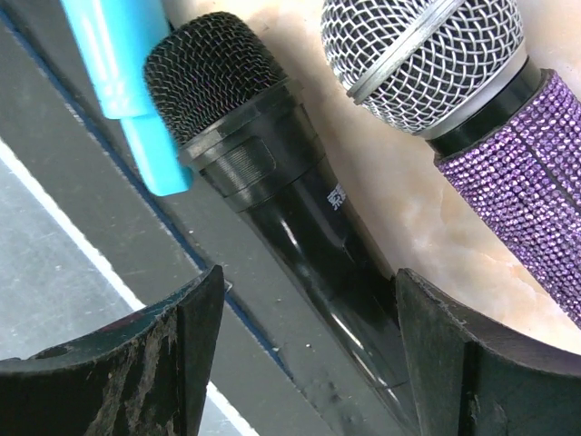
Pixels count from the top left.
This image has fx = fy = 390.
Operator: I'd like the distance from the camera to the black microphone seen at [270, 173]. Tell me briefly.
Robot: 0.124m from the camera.
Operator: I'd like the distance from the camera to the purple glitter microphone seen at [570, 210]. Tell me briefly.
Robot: 0.098m from the camera.
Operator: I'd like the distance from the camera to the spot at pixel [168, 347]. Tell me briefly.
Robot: 0.094m from the camera.
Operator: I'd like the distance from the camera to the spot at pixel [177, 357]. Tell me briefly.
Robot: 0.100m from the camera.
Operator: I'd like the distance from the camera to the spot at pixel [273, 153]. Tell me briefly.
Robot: 0.123m from the camera.
